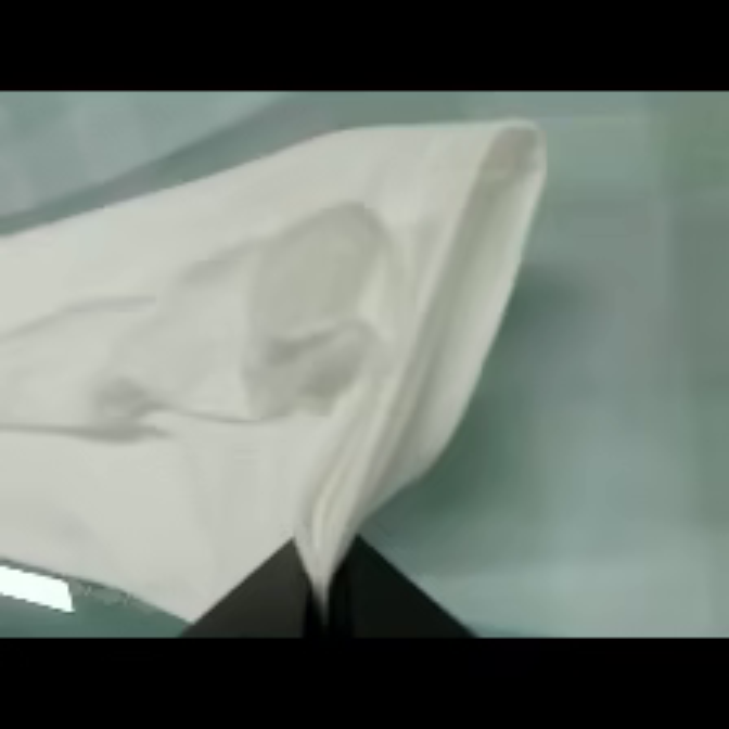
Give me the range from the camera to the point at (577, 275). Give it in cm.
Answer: 17.0 cm.
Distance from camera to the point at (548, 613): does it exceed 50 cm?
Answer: No.
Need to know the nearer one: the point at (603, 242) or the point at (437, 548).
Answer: The point at (603, 242).
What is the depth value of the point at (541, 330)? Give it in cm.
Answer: 18.0 cm.
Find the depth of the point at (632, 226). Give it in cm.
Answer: 15.9 cm.
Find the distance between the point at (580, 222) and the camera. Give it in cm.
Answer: 16.5 cm.
